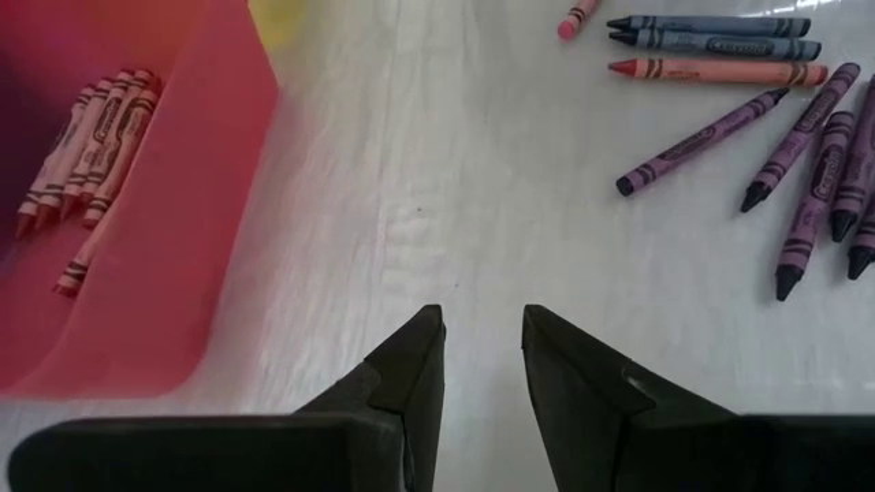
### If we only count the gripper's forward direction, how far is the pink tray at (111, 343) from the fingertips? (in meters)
about 0.018 m

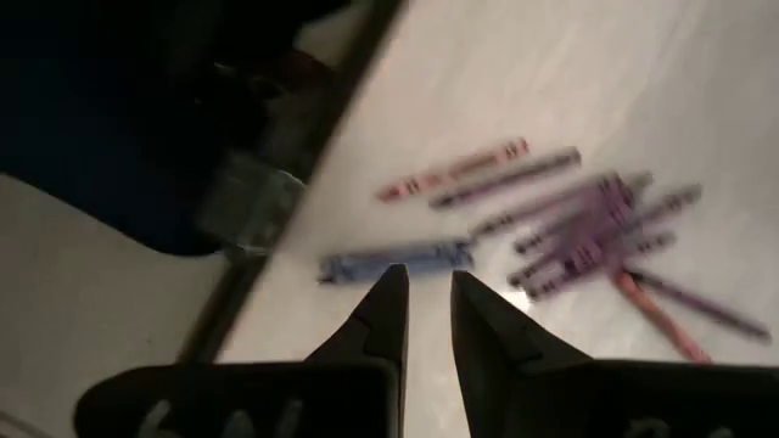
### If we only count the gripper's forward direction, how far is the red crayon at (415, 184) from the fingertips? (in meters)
about 0.138 m

